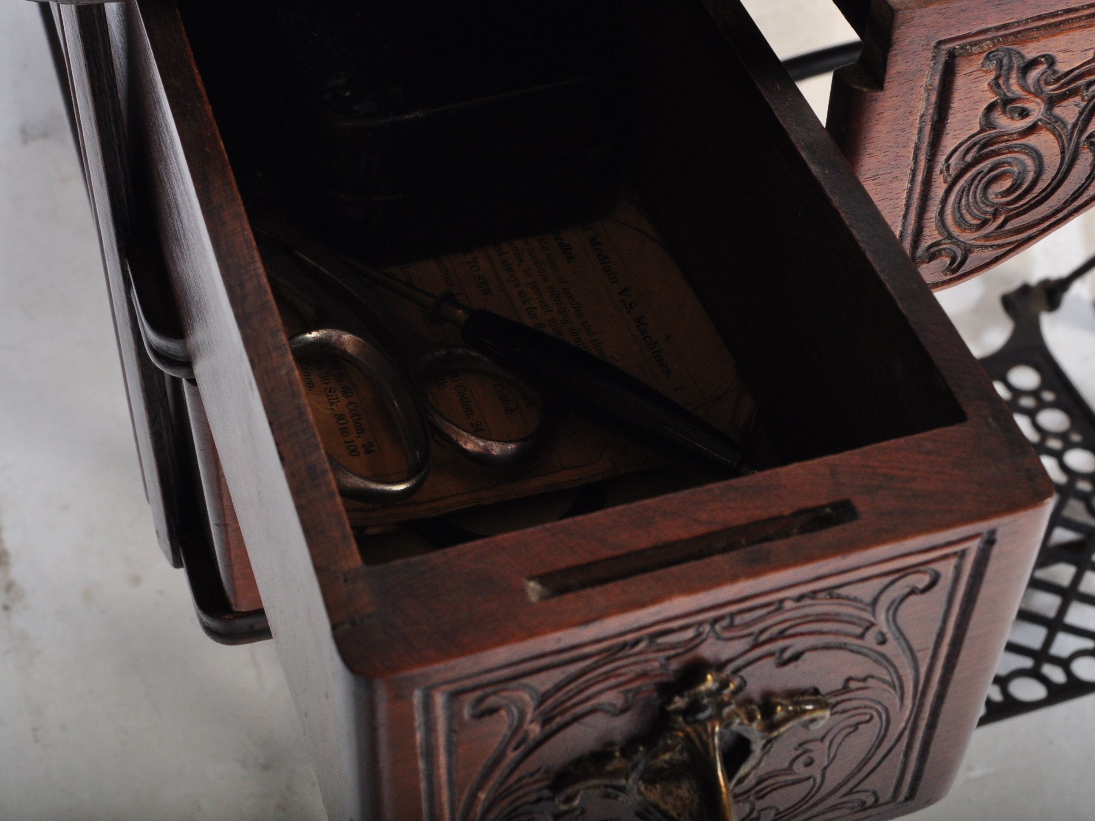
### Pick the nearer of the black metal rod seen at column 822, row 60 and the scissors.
The scissors.

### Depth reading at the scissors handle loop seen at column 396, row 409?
Approx. 484 millimetres.

